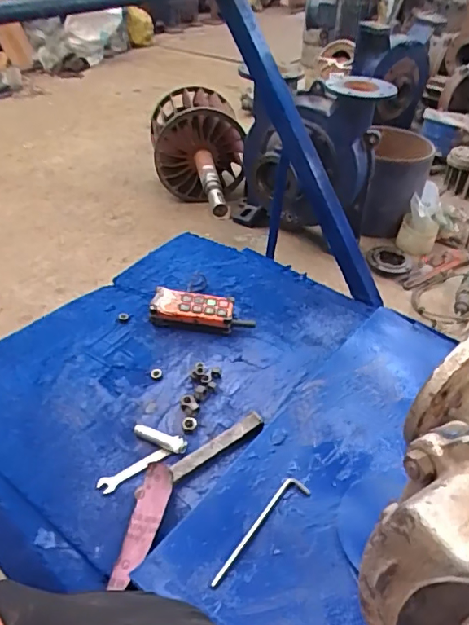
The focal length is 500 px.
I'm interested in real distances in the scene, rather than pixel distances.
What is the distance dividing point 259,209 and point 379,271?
0.442 metres

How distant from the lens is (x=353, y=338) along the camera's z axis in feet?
3.138

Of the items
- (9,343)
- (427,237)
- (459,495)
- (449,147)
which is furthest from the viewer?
(449,147)

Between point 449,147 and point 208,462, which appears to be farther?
point 449,147

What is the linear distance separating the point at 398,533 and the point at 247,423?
42.2 cm

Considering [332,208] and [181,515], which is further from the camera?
[332,208]

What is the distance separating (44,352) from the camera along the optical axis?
3.020 feet

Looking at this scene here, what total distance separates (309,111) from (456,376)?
1.081m

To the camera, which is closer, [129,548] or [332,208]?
[129,548]

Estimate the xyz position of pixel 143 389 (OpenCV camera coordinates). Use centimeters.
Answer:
(-15.6, 13.3, 86.2)

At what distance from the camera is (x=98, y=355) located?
90.9cm

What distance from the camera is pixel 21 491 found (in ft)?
2.377

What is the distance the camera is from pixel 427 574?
37.8 cm

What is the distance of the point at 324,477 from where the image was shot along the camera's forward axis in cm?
74.1

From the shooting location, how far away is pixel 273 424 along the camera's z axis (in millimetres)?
783

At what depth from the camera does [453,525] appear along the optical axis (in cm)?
36.7

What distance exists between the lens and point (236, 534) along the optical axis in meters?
0.667

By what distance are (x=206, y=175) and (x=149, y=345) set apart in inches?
31.61

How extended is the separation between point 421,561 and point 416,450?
98mm

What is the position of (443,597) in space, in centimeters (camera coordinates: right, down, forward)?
(15.3, 20.8, 36.8)

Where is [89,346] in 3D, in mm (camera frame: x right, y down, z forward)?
(-268, 63, 926)

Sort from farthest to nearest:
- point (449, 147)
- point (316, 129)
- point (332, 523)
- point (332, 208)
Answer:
point (449, 147) → point (316, 129) → point (332, 208) → point (332, 523)

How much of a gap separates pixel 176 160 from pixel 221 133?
0.572 ft
